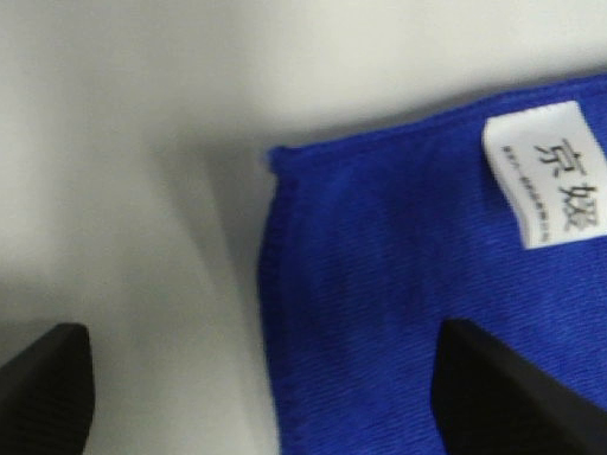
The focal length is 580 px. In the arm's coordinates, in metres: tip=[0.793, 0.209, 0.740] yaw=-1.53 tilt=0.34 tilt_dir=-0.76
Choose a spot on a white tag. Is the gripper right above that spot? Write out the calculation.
White tag: pixel (545, 159)
Spot straight below the gripper: (242, 337)
Error right in the picture ≈ 0.069 m
Error up in the picture ≈ 0.042 m
Picture right, in the arm's axes = (cos(yaw), sin(yaw)) = (cos(-1.53), sin(-1.53)) = (0.041, -0.999)
Picture up, in the arm's axes = (-sin(yaw), cos(yaw)) = (0.999, 0.041)
Move = error right × picture right + error up × picture up = 0.069 × (0.041, -0.999) + 0.042 × (0.999, 0.041) = (0.045, -0.067) m
New position = tip + move = (0.793, 0.209) + (0.045, -0.067) = (0.838, 0.142) m
Distance to move = √(0.045² + (-0.067)²) = 0.081 m
Lined up (within 0.02 m)? 0.081 ≥ 0.02, so no
